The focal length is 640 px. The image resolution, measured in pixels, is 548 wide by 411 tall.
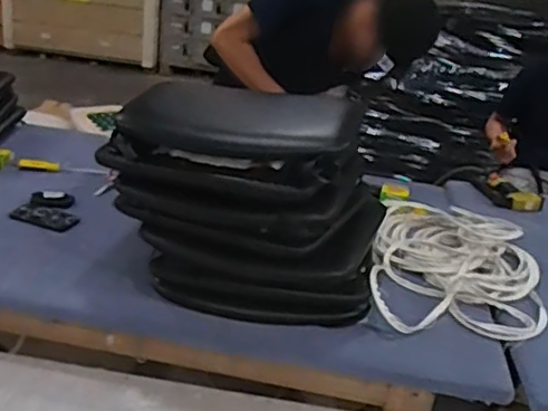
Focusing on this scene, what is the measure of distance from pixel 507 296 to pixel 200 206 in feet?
2.27

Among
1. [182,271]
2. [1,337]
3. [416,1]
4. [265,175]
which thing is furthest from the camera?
[1,337]

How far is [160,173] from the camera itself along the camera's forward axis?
1139 millimetres

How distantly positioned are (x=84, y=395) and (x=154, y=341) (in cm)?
17.2

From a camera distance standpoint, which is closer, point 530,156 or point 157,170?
point 157,170

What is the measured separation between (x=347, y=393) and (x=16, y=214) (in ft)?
2.87

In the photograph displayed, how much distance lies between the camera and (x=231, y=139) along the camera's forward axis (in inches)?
44.53

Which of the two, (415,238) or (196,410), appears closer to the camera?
(196,410)

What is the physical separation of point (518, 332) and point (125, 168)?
2.698 feet

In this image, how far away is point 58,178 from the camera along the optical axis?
1.72 m

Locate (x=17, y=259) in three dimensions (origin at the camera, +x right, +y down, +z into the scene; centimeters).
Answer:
(-51.8, 10.9, 127.3)

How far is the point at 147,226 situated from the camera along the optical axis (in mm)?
1205

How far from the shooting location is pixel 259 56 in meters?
1.70

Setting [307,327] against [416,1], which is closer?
[307,327]

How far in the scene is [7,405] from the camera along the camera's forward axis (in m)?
1.16

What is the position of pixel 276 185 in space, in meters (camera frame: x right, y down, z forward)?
(0.004, -0.033, 1.104)

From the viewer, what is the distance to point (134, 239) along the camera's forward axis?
125.5cm

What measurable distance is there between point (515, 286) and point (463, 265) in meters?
0.11

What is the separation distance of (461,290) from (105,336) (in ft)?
2.48

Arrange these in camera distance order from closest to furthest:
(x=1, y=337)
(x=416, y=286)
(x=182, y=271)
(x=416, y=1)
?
1. (x=182, y=271)
2. (x=416, y=286)
3. (x=416, y=1)
4. (x=1, y=337)

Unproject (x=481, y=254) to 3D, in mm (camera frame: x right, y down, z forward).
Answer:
(465, 109, 1474)

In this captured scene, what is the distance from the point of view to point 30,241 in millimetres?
1349

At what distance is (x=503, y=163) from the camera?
2084 millimetres
